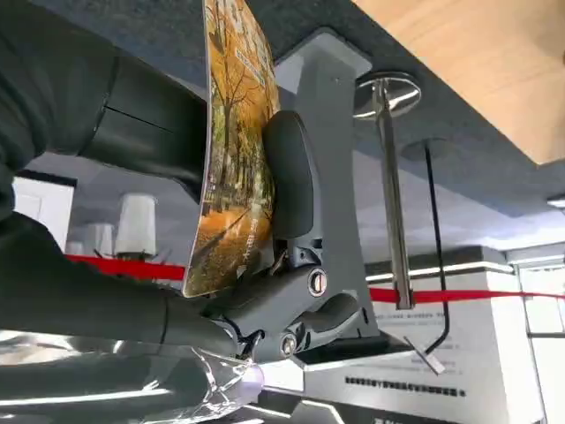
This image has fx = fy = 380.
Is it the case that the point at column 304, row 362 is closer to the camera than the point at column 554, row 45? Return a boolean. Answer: False
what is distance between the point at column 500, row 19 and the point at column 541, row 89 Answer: 0.121 meters.
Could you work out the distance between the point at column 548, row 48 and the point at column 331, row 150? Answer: 0.987 meters.
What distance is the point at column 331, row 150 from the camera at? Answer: 1.305 meters.
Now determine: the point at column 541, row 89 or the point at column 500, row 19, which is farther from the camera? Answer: The point at column 541, row 89.
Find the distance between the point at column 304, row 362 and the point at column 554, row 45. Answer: 0.791 meters.
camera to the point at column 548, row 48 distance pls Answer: 0.322 meters.
